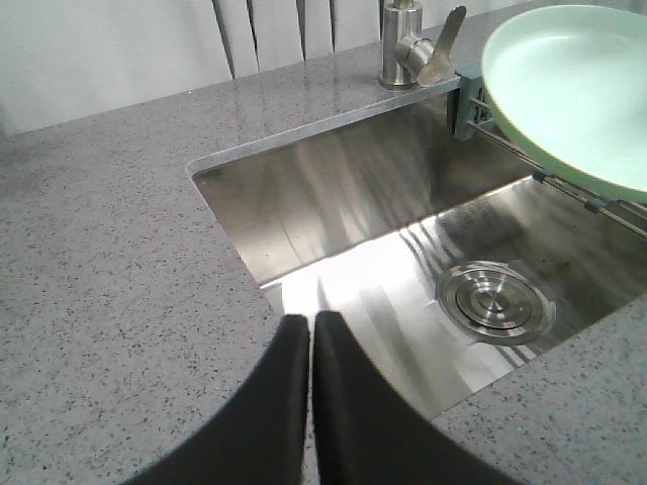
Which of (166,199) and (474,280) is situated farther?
(474,280)

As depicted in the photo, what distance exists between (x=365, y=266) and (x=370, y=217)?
6.7 cm

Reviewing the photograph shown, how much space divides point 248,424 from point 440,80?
0.630 metres

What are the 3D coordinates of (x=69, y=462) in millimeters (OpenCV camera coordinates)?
(-132, 133, 275)

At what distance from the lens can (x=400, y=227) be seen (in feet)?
2.351

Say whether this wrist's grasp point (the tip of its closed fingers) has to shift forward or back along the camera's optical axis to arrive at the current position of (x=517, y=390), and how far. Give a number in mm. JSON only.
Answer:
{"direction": "forward", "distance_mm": 169}

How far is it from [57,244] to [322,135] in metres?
0.302

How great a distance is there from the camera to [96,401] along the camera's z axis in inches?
11.96

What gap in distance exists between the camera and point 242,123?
58.0 cm

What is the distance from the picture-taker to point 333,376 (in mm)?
87

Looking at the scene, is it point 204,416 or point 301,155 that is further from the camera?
point 301,155

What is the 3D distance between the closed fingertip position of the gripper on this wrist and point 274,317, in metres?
0.229

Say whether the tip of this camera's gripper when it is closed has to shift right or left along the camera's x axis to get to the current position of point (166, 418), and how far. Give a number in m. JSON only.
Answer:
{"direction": "left", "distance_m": 0.084}

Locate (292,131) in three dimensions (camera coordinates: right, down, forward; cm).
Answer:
(-1.9, -10.0, 56.2)

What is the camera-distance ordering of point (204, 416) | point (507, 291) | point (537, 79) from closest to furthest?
point (204, 416) < point (537, 79) < point (507, 291)

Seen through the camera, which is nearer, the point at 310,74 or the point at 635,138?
the point at 635,138

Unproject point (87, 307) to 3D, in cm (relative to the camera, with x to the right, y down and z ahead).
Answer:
(-16.2, 6.4, 36.6)

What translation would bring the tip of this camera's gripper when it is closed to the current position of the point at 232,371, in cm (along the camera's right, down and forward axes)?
(-4.9, 6.5, 19.3)

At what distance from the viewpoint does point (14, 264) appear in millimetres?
410

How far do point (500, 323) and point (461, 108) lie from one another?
0.911 ft

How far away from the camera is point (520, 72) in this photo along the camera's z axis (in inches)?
15.23

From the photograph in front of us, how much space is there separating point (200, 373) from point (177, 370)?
1.6 centimetres

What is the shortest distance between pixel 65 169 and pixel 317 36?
0.387m

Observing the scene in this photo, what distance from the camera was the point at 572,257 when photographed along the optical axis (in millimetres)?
632

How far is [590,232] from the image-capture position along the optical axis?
611 millimetres

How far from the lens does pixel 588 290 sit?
0.609m

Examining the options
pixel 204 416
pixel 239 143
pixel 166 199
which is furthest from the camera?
pixel 239 143
